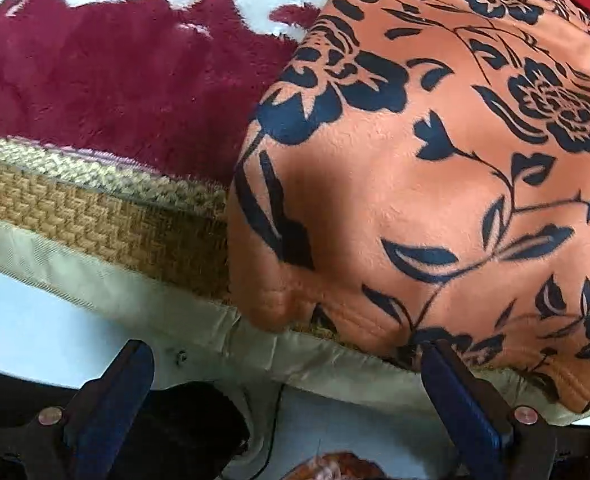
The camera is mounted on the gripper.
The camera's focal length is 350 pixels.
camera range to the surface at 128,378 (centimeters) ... 8.9
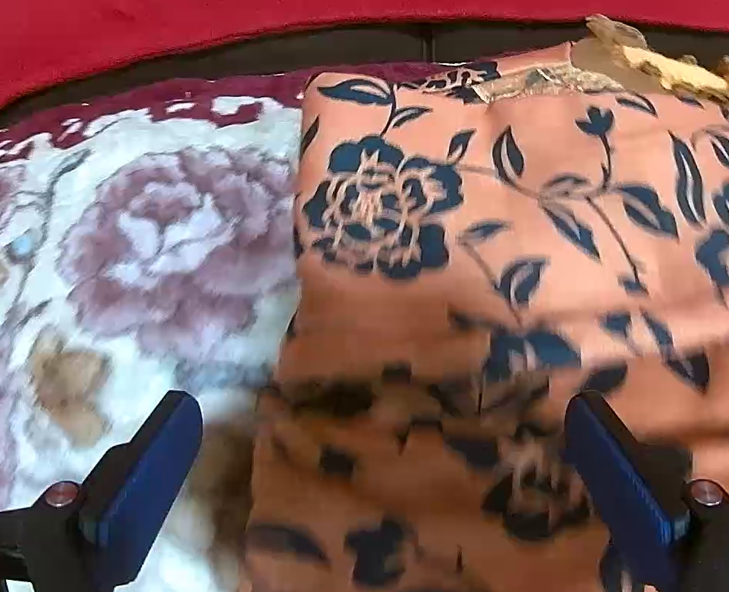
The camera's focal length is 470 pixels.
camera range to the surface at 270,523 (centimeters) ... 14.2
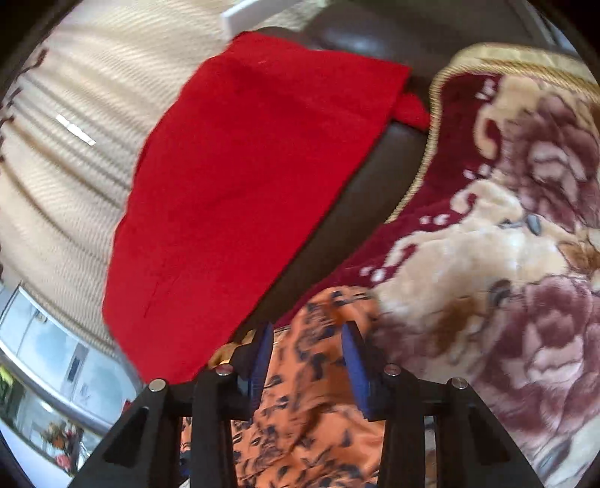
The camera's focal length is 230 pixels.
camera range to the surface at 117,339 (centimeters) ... 67.1
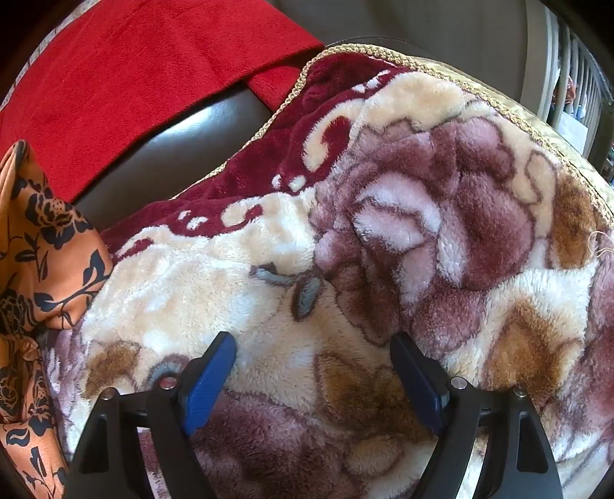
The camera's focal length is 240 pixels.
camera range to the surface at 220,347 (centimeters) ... 8.5
